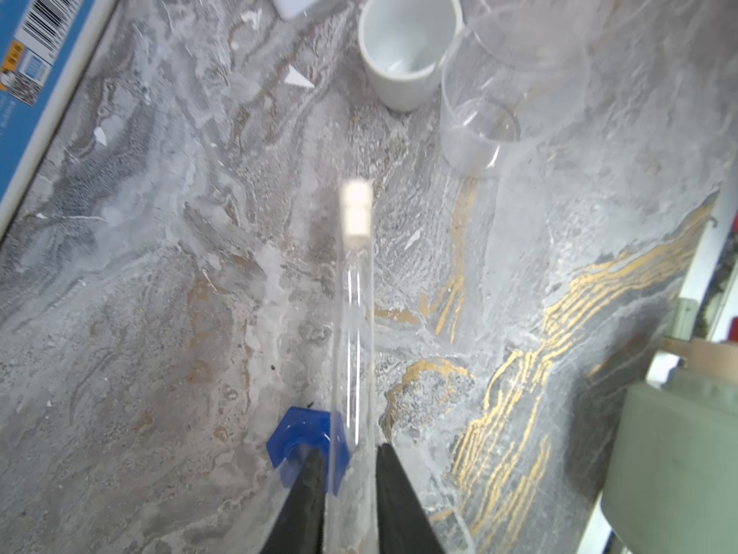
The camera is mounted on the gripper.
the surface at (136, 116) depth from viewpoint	188 mm
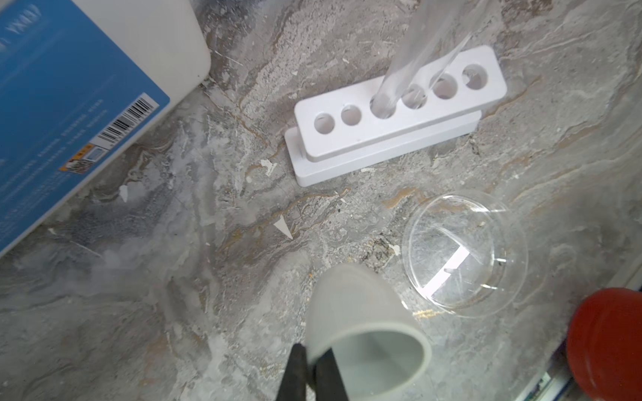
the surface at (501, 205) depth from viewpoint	218 mm
